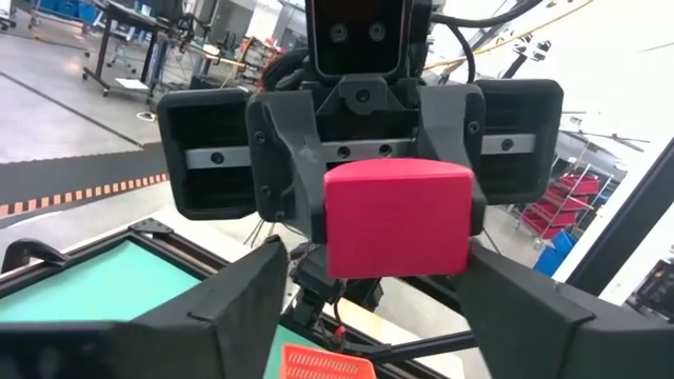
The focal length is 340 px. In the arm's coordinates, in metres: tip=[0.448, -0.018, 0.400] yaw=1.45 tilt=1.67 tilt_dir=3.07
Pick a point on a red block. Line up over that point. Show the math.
Red block: pixel (397, 216)
Going straight down, the gripper lands at: (371, 252)
Gap right in the picture ≈ -0.004 m
Gap up in the picture ≈ -0.020 m (measured parallel to the ground, though from here the point appears above the landing spot)
Picture right, in the arm's axes = (cos(yaw), sin(yaw)) = (cos(1.45), sin(1.45)) = (0.121, 0.993)
Picture up, in the arm's axes = (-sin(yaw), cos(yaw)) = (-0.993, 0.121)
Move = gap right * picture right + gap up * picture up = -0.004 * (0.121, 0.993) + (-0.020) * (-0.993, 0.121) = (0.019, -0.006) m
New position = tip + move = (0.448, -0.018) + (0.019, -0.006) = (0.467, -0.024) m
Length of the move = sqrt(0.019^2 + (-0.006)^2) = 0.01992 m
Lined up to begin with (within 0.02 m)? 0.01992 < 0.02, so yes
